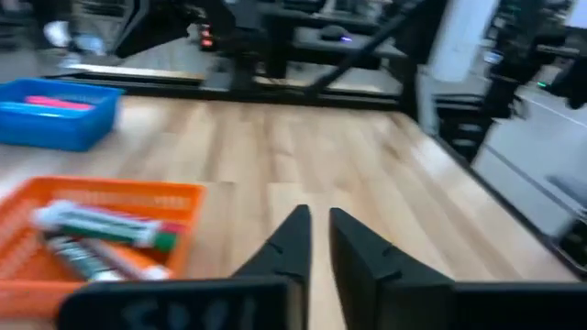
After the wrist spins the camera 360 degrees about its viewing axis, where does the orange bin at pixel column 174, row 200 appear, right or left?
Left

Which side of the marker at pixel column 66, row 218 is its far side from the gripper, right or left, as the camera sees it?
Left

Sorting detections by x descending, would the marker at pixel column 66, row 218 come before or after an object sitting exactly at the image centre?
After

